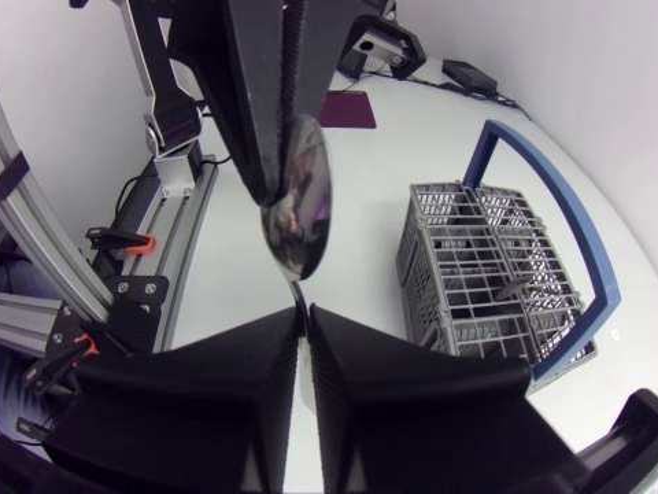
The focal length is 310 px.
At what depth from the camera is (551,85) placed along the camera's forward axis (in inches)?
25.53

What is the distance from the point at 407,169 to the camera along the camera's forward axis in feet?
1.81

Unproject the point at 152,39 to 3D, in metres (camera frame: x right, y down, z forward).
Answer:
(-0.230, -0.275, 0.296)

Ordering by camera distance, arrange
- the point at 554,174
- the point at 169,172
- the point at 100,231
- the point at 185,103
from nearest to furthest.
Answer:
1. the point at 554,174
2. the point at 100,231
3. the point at 185,103
4. the point at 169,172

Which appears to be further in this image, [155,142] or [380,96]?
[380,96]

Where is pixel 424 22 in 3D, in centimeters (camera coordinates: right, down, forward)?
(58.2, -128.7, 140.9)

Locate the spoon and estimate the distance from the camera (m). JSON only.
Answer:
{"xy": [296, 206], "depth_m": 0.078}

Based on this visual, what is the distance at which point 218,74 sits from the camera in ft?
0.27

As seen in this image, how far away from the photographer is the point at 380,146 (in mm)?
606

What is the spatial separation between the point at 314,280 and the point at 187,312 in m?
0.16

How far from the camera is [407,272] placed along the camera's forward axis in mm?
335

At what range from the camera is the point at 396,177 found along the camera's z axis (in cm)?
53.3

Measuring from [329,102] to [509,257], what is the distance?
2.173 feet

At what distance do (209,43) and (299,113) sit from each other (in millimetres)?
50

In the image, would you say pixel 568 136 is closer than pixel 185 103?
No

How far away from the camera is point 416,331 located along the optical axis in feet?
0.98

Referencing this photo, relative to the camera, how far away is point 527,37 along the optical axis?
67.8 centimetres

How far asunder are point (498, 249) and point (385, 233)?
19.7 centimetres
